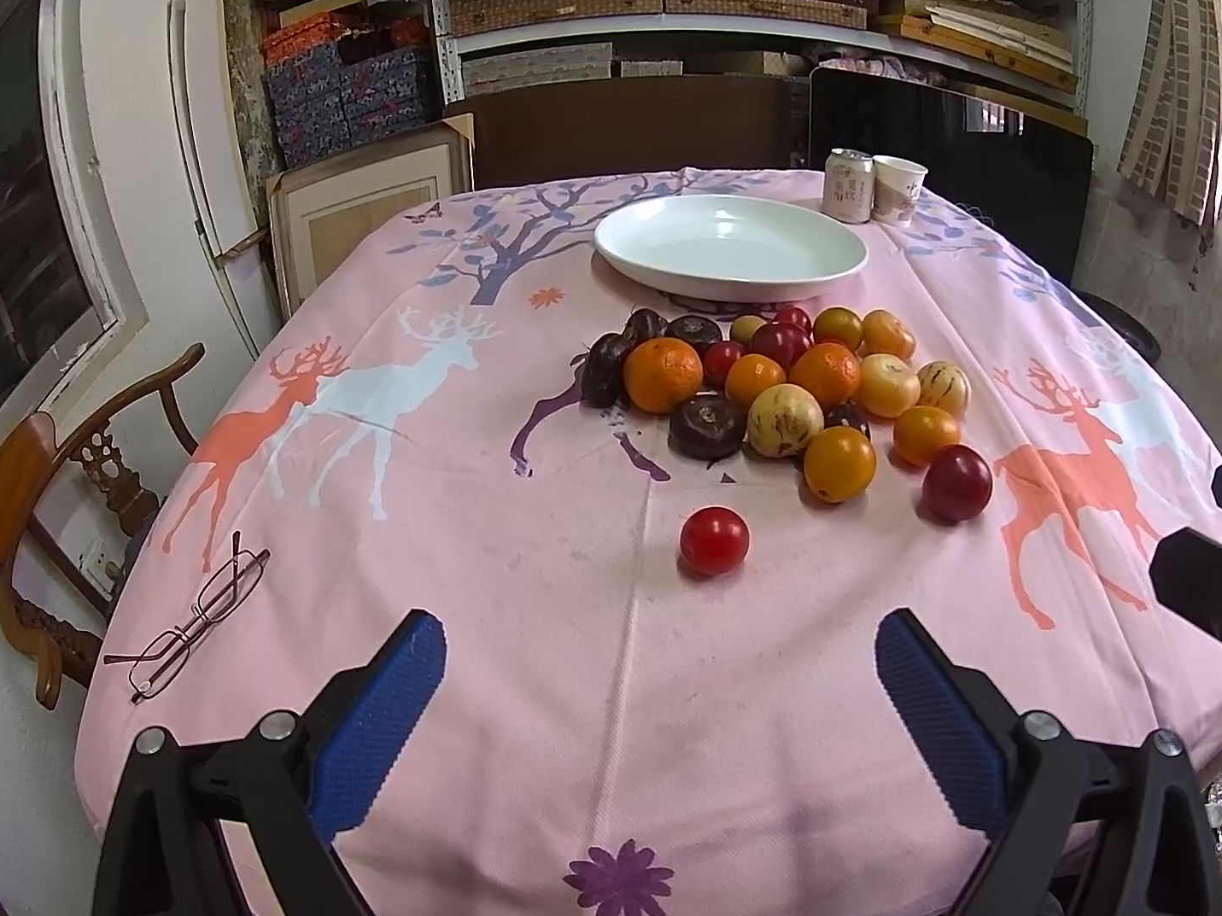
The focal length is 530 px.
If rows were numbered upward starting from the bottom edge, which of the paper cup or the small bright red tomato located at (x=716, y=533) would be in a lower-numbered row? The small bright red tomato
If this picture were projected onto a screen, which side would the paper cup be on for the audience in front: right or left? Right
Suppose a cable pulls the small bright red tomato located at (x=716, y=533) and the paper cup toward the lens at the same speed. Does the small bright red tomato located at (x=716, y=533) arrive first? Yes
To set a cup down as far from the paper cup as possible, which side of the image should it go on, right or left? Left
If this were one lens of a stereo pair, which would show the smaller disparity between left and right images: the small bright red tomato located at (x=716, y=533) or the paper cup? The paper cup
